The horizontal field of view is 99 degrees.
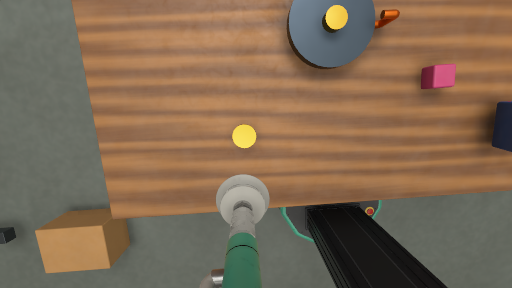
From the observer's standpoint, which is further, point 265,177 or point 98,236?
point 98,236

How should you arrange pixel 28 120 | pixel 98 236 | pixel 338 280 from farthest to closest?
pixel 28 120, pixel 98 236, pixel 338 280

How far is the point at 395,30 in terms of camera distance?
497 mm

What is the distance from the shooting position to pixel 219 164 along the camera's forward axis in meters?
0.535

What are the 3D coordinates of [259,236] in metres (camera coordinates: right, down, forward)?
(0.023, 0.610, 1.452)

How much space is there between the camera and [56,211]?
4.488 feet

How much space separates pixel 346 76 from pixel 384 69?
0.090 metres

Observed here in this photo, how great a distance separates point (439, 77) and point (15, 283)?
2.441 m

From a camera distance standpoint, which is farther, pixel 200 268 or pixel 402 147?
pixel 200 268

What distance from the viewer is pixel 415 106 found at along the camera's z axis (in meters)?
0.529

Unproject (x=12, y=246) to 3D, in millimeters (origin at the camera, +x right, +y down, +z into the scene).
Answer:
(-1546, 651, 1397)

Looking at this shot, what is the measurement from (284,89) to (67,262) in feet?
4.910

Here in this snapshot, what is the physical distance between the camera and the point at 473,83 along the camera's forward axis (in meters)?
0.525

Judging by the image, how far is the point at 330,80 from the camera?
51.0 centimetres

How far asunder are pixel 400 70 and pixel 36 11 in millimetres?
1728

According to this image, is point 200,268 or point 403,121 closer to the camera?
point 403,121

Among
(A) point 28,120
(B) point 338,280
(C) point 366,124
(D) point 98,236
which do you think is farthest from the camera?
(A) point 28,120

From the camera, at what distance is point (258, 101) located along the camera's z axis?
1.681 ft

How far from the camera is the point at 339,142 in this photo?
53.7 cm

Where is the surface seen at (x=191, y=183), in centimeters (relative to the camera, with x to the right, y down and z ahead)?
(-15.8, 9.7, 54.0)

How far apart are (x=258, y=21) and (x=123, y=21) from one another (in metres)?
0.290

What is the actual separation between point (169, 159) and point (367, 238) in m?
0.823

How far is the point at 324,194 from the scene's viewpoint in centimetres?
55.9
